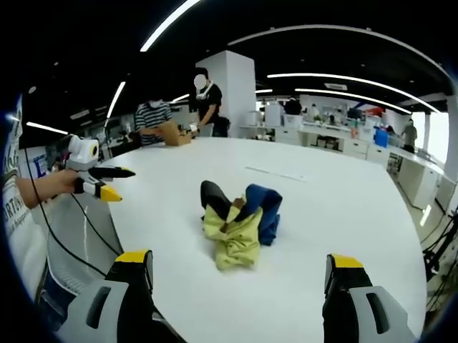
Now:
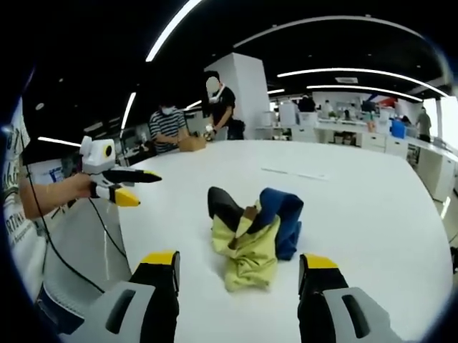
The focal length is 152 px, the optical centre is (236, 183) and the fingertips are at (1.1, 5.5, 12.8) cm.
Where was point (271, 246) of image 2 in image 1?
[255, 231]
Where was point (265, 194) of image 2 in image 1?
[250, 189]
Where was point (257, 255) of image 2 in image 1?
[243, 238]
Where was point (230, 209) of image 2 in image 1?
[220, 200]
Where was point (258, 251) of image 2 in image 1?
[245, 235]
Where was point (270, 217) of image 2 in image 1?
[254, 208]
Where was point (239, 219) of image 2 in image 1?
[229, 208]
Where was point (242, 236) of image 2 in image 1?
[231, 223]
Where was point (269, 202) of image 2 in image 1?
[253, 196]
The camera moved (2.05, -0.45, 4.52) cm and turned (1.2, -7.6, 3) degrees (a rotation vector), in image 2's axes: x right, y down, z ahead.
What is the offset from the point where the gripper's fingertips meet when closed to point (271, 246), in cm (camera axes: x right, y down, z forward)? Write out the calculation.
Match in image 1: (255, 231)
Lens distortion: too large to triangulate
Depth by eye ≈ 20.8 cm
Right of the camera ≈ 5.2 cm
Down from the camera ≈ 9.3 cm
From the fingertips = (right, down, depth) - fingertips = (5.2, 9.3, 20.8) - (1.1, 5.5, 12.8) = (4.1, 3.8, 8.0) cm
Would the fingertips close on that exact spot? no
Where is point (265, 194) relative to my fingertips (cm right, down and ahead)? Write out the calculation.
Match in image 1: (250, 189)
Lens distortion: small
Without the rotation = (250, 189) rotated by (-1.2, 7.6, -3) degrees = (271, 191)
Parallax in x = 271 - 265 = 6 px, too small to triangulate
Depth by eye ≈ 26.4 cm
Right of the camera = (x - centre x) × depth / focal length = (265 - 236) × 26.4 / 152 = 5.0 cm
Down from the camera = (y - centre y) × depth / focal length = (194 - 183) × 26.4 / 152 = 1.9 cm
From the fingertips = (right, down, depth) - fingertips = (5.0, 1.9, 26.4) - (1.1, 5.5, 12.8) = (3.9, -3.6, 13.6) cm
Would the fingertips close on that exact spot? no
